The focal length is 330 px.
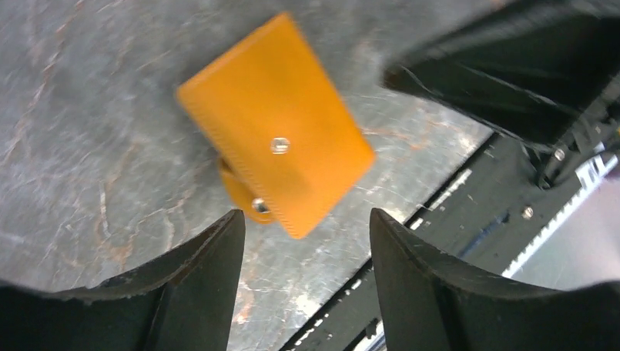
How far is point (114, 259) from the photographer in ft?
0.639

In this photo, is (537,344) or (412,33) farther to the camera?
(412,33)

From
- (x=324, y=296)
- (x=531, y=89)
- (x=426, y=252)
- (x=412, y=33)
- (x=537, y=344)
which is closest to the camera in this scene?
(x=537, y=344)

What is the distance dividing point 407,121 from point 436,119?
0.025 metres

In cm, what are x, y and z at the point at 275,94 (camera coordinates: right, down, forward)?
(-1.8, -4.3, 17.5)

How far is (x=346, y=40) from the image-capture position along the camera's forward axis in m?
0.207

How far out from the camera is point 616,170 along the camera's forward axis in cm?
32.7

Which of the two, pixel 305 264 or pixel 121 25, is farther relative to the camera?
pixel 305 264

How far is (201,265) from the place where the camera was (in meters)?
0.088

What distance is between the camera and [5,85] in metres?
0.158

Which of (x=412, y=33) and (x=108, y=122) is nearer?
(x=108, y=122)

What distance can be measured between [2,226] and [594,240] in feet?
1.605

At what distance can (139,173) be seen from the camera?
187 mm

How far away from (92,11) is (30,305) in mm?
172

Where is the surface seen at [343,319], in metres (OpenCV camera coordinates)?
(0.027, 0.115, 0.263)

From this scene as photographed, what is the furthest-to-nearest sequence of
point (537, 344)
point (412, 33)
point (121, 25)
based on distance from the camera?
point (412, 33) > point (121, 25) > point (537, 344)

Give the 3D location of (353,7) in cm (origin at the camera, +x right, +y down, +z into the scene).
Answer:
(2.7, -10.3, 20.3)

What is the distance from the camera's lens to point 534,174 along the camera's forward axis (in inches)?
11.33

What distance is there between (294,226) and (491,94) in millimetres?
119

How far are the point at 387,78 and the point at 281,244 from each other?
0.130 meters

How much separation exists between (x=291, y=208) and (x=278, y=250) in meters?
0.050

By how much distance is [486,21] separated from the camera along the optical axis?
0.117 meters

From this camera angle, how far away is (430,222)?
26.6cm
